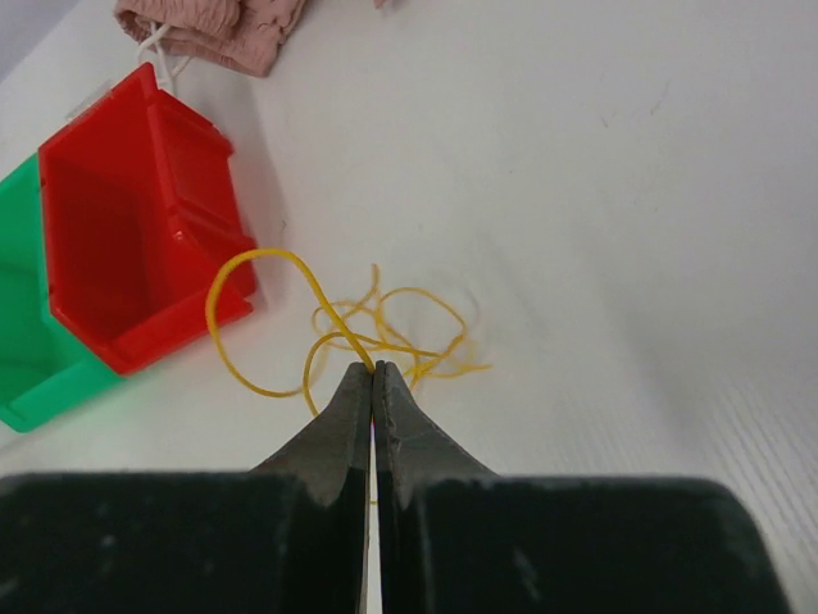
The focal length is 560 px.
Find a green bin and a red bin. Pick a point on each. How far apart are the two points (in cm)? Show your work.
Green bin: at (27, 371), depth ≈ 44.9 cm
Red bin: at (144, 231), depth ≈ 45.0 cm
Offset across the image ≈ 14.9 cm
Depth offset = 45.0 - 44.9 = 0.1 cm
Straight-line distance = √(offset across the image² + depth offset²) = √(14.9² + 0.1²) = 14.9 cm
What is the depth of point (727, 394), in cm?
24.6
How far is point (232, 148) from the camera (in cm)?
42.1
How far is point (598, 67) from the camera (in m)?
0.302
